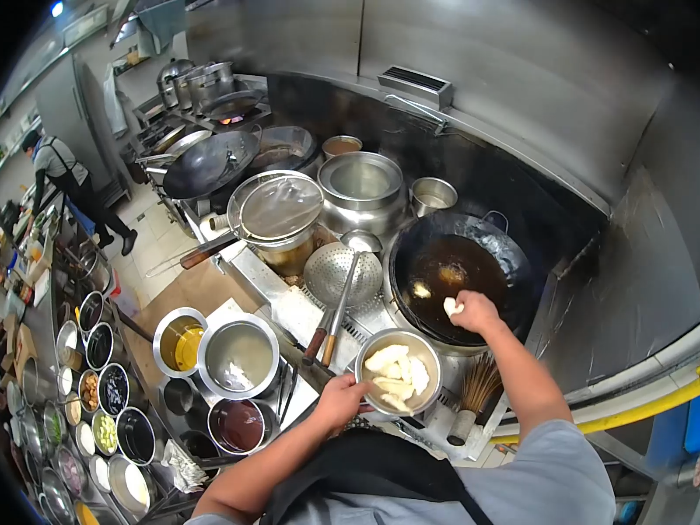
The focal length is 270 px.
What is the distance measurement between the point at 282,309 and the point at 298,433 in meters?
0.441

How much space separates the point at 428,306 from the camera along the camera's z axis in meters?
0.695

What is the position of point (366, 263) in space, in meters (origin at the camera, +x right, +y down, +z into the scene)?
(0.053, 0.004, 0.856)

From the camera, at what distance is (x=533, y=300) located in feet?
2.338

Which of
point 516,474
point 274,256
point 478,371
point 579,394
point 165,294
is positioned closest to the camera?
point 516,474

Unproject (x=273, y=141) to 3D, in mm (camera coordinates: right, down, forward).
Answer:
(-409, -630, 1266)

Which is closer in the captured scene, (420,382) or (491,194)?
(420,382)

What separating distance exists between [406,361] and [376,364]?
0.220 feet

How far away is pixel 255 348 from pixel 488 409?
80.7cm

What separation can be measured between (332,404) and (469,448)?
0.442m

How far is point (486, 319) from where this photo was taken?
1.592 feet

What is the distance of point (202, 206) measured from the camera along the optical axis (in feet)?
2.946

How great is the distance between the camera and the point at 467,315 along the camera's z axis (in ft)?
1.751

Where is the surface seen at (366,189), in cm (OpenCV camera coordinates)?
(6.3, -29.4, 105.2)

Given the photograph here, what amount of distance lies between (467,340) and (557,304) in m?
0.399

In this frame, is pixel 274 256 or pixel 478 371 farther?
pixel 274 256

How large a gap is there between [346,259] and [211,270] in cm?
114.0

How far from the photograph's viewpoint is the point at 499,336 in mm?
434

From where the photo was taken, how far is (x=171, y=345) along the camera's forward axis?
0.836m

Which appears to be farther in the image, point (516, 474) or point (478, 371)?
point (478, 371)

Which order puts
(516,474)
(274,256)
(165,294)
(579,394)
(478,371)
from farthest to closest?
1. (165,294)
2. (274,256)
3. (478,371)
4. (579,394)
5. (516,474)

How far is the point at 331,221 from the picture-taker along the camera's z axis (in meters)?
0.977

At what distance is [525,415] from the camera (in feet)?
0.955
